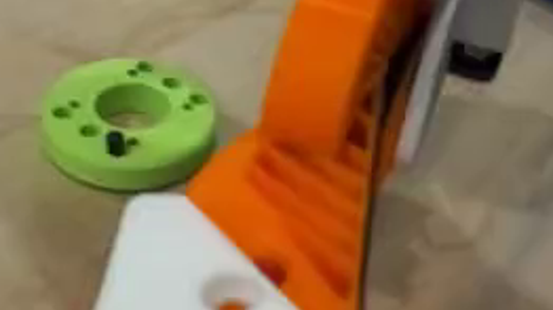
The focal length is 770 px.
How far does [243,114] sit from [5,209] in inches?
5.49

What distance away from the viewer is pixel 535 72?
0.525 m

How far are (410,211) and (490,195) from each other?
53mm

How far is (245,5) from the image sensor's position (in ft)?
1.752

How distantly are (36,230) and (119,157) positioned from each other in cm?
5.0

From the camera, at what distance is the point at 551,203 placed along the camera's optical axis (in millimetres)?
424

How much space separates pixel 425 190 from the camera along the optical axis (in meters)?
0.418

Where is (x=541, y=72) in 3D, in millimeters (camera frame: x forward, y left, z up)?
(526, -186, 58)

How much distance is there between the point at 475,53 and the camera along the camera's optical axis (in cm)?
26.3

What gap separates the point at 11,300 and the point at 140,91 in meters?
0.134

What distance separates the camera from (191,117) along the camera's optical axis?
1.322 ft

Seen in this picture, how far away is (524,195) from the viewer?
427mm

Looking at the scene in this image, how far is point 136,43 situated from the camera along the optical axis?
0.480 metres

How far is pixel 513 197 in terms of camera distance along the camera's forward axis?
424 mm

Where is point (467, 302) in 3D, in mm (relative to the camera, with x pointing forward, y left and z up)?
(364, -91, -70)

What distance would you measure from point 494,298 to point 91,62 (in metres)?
0.264

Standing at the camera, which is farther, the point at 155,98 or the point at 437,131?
the point at 437,131

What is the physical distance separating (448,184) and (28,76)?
0.244 meters

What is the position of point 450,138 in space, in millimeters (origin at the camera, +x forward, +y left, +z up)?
(455, -105, 10)
